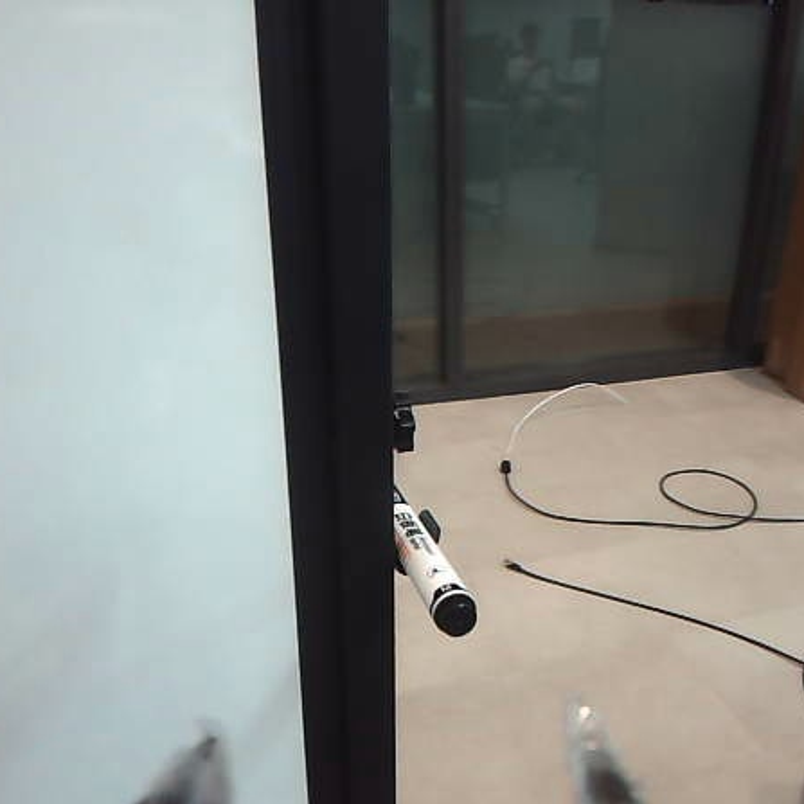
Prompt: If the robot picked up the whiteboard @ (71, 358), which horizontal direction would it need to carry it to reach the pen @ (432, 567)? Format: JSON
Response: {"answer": "right"}

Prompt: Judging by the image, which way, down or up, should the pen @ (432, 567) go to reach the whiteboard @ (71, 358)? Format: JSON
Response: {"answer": "up"}

